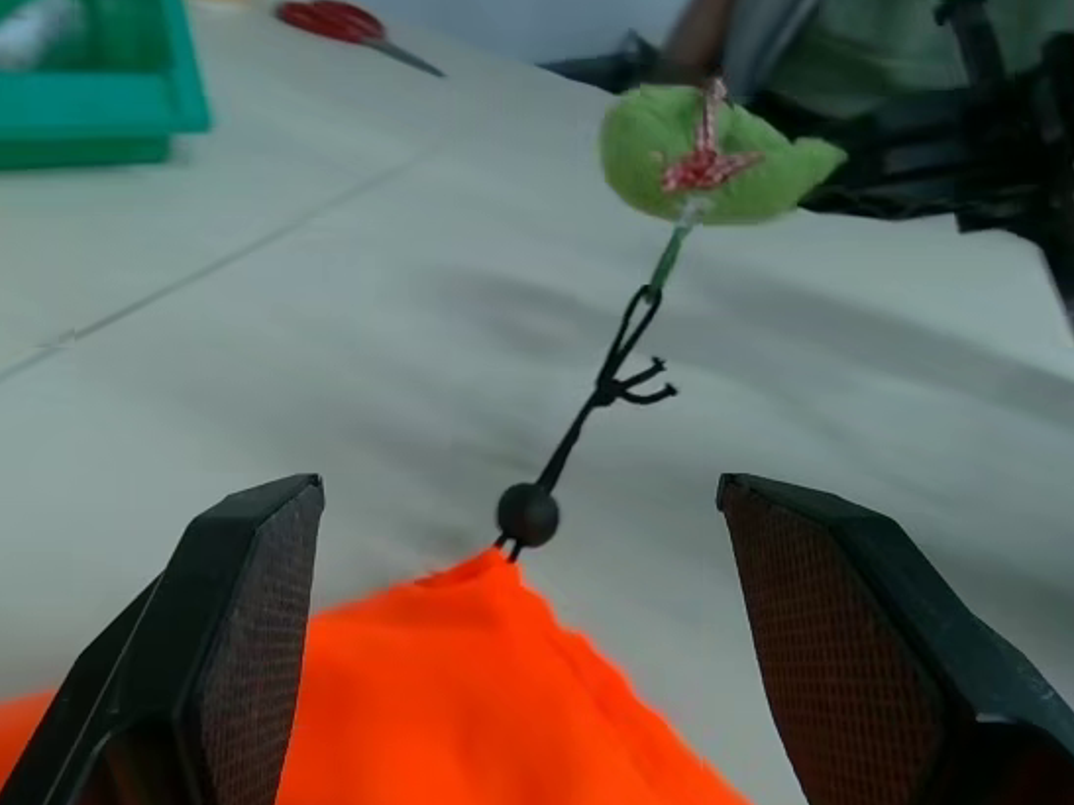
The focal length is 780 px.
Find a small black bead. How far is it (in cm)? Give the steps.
Location: (527, 515)
Opposite edges: (528, 483), (528, 546)
Size in the image = 546 - 483 = 63 px
Real size: about 1.5 cm
Depth = focal length * real size / size in the image = 780 * 1.5 / 63 = 18.6 cm
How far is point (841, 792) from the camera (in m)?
0.07
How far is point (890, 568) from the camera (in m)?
0.07
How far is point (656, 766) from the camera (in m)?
0.17
